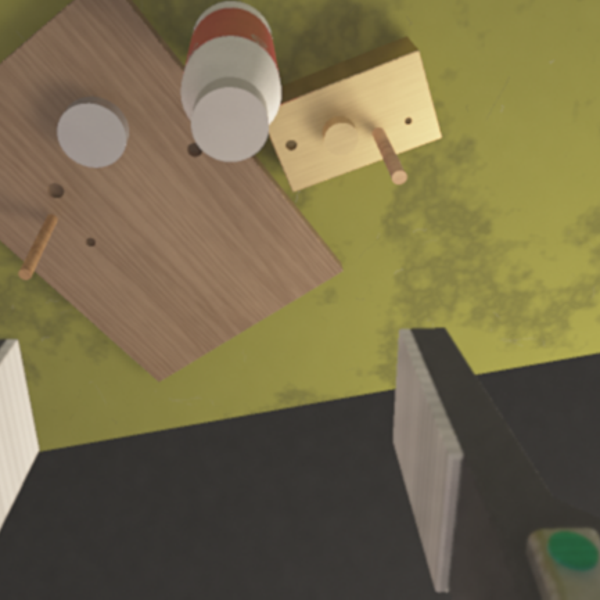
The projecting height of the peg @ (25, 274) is 6.1 cm.
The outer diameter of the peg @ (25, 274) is 0.7 cm.
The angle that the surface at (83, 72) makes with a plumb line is 90 deg.
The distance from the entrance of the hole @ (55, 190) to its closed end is 0.5 cm.
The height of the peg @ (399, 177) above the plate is 5.6 cm.
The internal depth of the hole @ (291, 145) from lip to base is 0.6 cm.
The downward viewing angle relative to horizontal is 54 deg.
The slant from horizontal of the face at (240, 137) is 0 deg.
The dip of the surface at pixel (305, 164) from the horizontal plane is 0 deg.
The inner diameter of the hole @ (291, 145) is 0.6 cm.
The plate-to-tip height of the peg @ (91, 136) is 1.1 cm.
